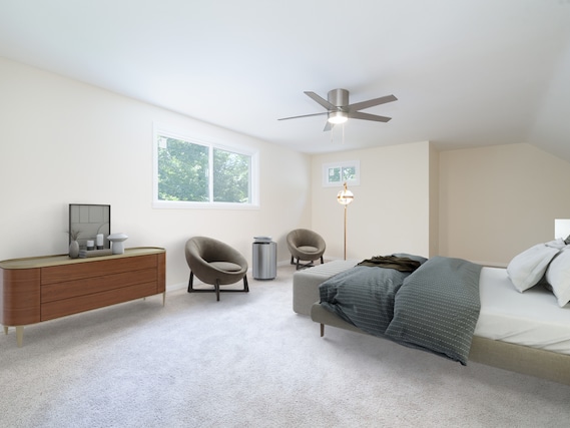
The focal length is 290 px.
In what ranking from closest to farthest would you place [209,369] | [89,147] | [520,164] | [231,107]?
[209,369], [89,147], [231,107], [520,164]

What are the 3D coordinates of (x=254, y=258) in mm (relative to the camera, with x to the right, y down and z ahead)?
(-533, 774, 5062)

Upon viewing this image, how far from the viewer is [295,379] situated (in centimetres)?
201

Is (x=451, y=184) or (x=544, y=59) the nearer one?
(x=544, y=59)

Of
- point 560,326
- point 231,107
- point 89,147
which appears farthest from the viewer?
point 231,107

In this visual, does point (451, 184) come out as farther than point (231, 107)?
Yes

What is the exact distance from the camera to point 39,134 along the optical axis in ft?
9.90

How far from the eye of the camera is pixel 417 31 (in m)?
2.39

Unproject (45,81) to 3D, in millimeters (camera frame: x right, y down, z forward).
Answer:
(-2586, -1427, 3069)

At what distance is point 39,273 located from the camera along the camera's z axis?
2510mm

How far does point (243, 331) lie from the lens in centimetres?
283

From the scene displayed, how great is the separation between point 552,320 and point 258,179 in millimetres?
4826

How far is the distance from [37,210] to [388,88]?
4.15 m

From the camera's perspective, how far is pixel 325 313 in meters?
2.51

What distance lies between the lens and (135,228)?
3868mm

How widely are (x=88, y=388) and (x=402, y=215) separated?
19.6ft

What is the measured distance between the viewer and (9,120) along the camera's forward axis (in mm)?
2830

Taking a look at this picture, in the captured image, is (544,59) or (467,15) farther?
(544,59)

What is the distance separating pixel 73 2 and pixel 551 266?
3.99 metres

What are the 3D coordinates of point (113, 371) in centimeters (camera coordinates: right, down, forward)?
(-126, 116, 210)

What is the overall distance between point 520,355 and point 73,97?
4665 millimetres

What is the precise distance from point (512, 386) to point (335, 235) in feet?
17.5

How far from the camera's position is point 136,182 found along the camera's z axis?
3.90m
